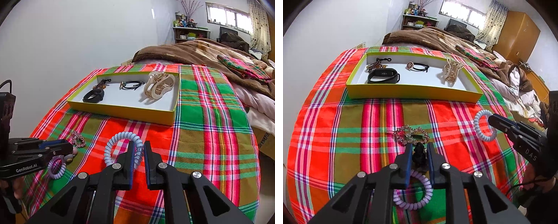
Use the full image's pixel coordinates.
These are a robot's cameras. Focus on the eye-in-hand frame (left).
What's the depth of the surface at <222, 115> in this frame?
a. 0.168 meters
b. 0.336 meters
a. 0.168 meters
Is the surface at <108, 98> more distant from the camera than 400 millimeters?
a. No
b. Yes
a. No
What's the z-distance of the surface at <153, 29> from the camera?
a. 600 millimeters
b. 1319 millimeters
b. 1319 millimeters
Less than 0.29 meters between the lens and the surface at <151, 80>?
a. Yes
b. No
a. Yes
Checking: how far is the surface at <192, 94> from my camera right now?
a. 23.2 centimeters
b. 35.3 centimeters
a. 23.2 centimeters
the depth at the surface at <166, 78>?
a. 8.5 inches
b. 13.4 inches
a. 8.5 inches
